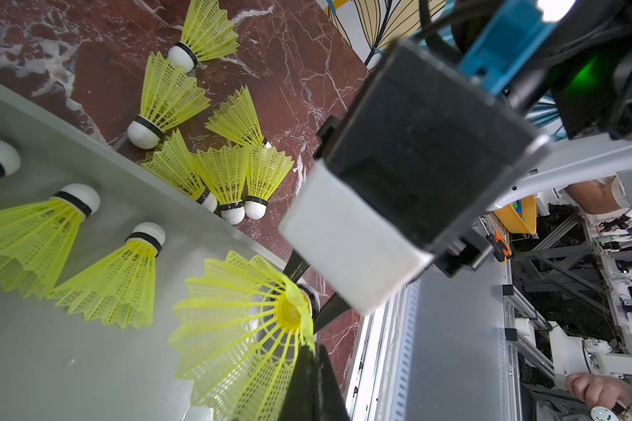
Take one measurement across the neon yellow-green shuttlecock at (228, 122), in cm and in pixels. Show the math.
Actual size: about 5.5 cm
Edge pixels: (210, 129), (256, 114)
Apparent size = sqrt((256 - 210)^2 + (129 - 114)^2) = 48 px
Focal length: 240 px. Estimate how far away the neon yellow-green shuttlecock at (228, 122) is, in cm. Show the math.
Depth = focal length * actual size / apparent size = 240 * 5.5 / 48 = 27.5 cm
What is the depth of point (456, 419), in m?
0.450
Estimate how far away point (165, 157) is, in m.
0.208
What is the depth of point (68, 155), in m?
0.183
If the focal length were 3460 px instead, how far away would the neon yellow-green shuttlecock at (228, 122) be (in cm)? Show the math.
Depth = focal length * actual size / apparent size = 3460 * 5.5 / 48 = 396.5 cm
